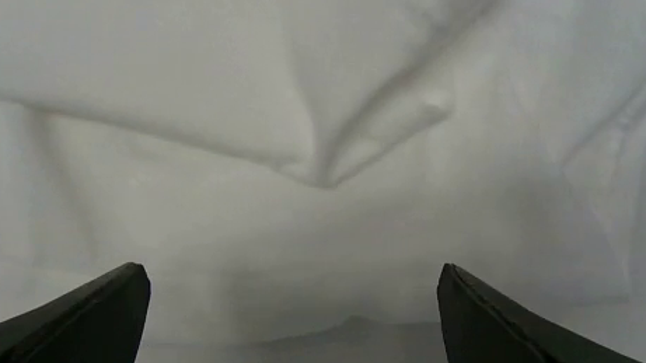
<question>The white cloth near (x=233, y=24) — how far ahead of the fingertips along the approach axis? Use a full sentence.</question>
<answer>Projected onto the approach axis, the distance from the fingertips to the white cloth near (x=233, y=24) comes to 8.6 centimetres.</answer>
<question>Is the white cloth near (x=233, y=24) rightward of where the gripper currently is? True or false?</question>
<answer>False</answer>
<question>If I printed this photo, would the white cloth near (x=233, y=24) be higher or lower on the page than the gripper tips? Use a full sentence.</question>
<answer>The white cloth near (x=233, y=24) is higher in the photo.</answer>
